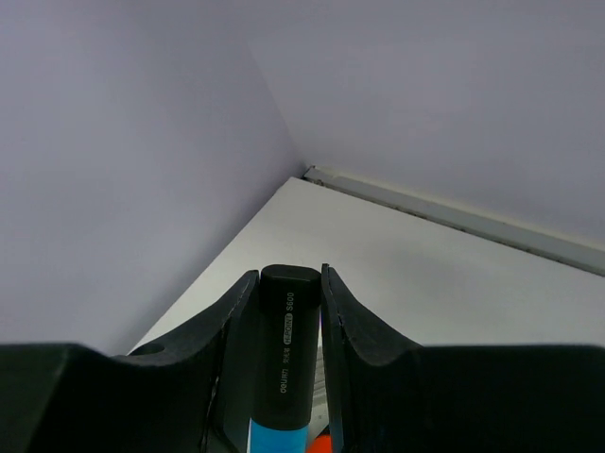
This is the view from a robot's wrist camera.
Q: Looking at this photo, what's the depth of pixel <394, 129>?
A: 17.4 in
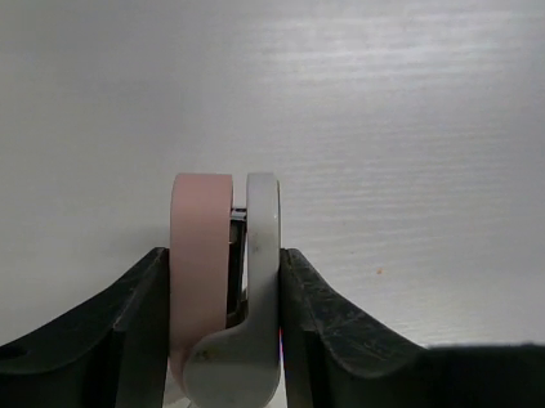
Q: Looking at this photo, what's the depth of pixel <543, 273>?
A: 9.0 in
